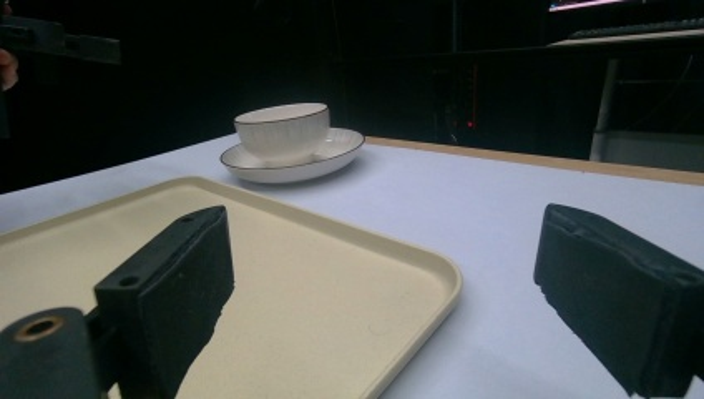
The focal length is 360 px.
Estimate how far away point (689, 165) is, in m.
1.364
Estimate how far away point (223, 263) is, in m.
0.087
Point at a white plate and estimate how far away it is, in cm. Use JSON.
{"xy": [286, 173], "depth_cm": 38.3}
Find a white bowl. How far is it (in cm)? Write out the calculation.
Position in the image: (283, 130)
Edge pixels: (241, 142), (327, 128)
Size in the image = sqrt((327 - 241)**2 + (142 - 128)**2) = 87 px
Real size ~ 10.2 cm
Distance from the camera = focal length * real size / size in the image = 360 * 10.2 / 87 = 42.2 cm
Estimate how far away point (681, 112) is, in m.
1.405
